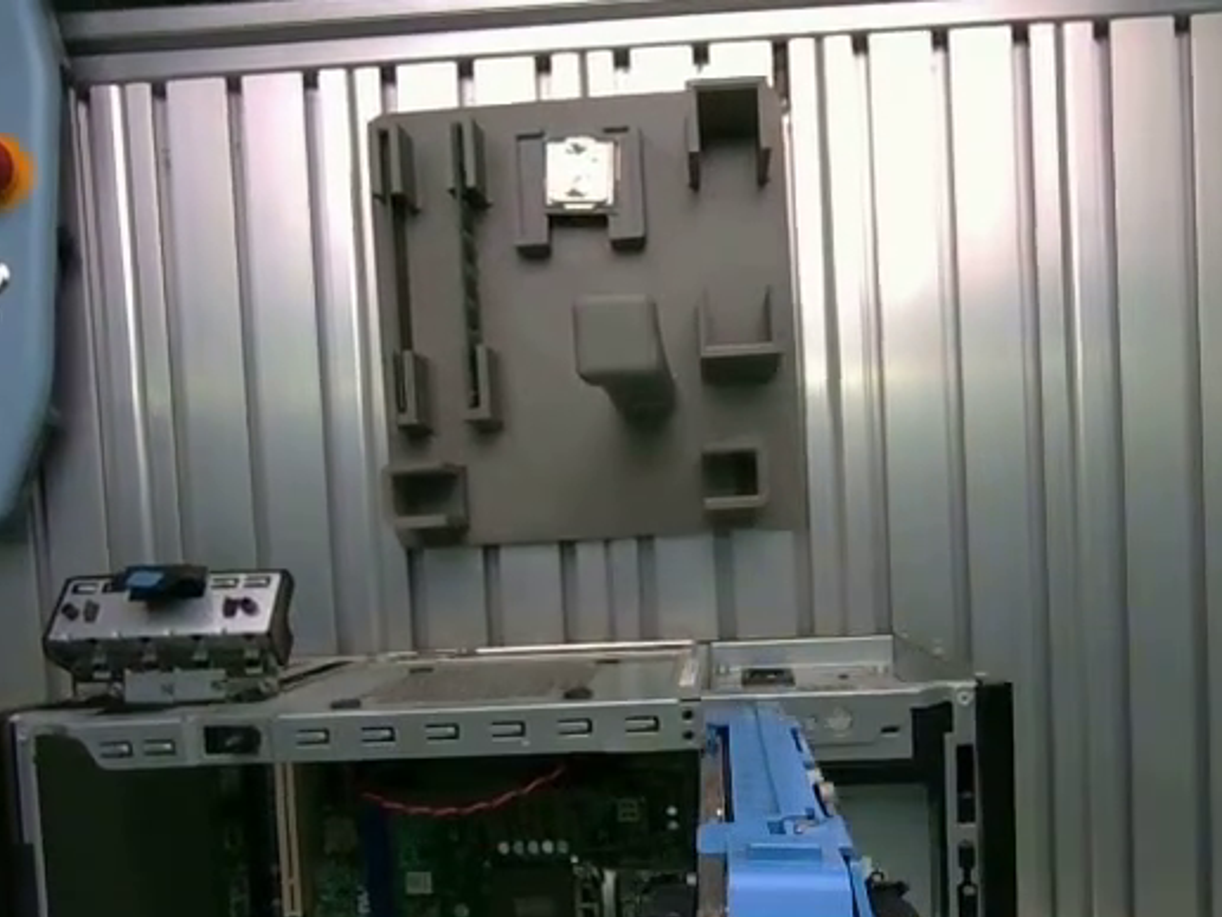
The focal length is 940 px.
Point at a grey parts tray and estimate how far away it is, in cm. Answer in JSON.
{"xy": [588, 309], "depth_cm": 32.9}
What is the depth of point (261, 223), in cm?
47.5
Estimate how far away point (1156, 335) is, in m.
0.47
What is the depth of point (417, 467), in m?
0.43
